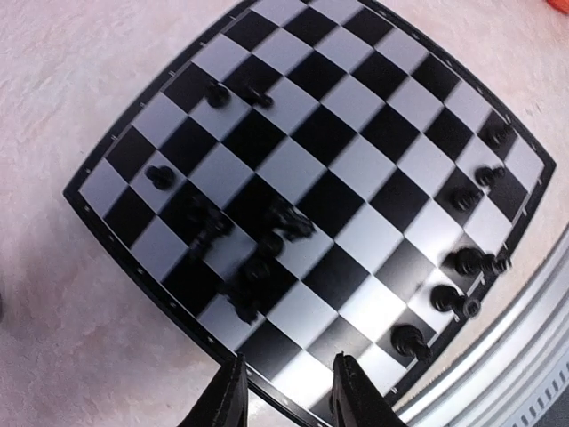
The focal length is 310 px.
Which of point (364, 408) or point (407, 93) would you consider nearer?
point (364, 408)

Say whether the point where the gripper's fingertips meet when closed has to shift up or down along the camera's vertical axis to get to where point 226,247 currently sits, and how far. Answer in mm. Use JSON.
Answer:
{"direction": "up", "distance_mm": 30}

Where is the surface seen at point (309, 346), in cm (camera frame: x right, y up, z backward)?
(1.5, -8.2, -18.4)

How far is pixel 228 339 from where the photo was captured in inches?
7.34

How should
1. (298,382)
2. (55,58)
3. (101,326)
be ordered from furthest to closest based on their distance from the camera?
(55,58) > (101,326) > (298,382)

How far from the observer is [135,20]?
231 millimetres

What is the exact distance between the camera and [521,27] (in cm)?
22.0

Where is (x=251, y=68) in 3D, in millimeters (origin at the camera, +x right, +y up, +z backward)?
(-24, 102, -203)

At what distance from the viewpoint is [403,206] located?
7.47 inches

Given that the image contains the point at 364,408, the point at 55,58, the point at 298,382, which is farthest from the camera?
the point at 55,58

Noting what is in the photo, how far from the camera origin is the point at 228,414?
0.223 ft

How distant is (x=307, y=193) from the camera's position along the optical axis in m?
0.193

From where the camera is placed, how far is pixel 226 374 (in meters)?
0.079

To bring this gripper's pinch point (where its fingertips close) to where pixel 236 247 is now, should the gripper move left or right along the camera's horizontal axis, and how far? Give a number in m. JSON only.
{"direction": "left", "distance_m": 0.031}

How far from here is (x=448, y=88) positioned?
0.197m

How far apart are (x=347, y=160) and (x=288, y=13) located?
0.411 ft

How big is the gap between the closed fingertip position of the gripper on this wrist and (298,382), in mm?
105

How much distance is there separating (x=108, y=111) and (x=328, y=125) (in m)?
0.178

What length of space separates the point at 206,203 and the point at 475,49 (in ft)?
0.853

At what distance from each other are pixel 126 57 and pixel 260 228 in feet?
0.637

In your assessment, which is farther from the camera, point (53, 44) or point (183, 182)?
point (53, 44)

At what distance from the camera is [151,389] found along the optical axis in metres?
0.200

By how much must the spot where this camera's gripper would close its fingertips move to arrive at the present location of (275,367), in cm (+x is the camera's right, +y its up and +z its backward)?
(-0.8, -4.7, -8.9)

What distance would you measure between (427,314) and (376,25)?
211 millimetres

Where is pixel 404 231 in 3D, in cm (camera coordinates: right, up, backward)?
(7.5, -1.1, -18.8)

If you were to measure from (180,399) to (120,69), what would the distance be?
10.72 inches
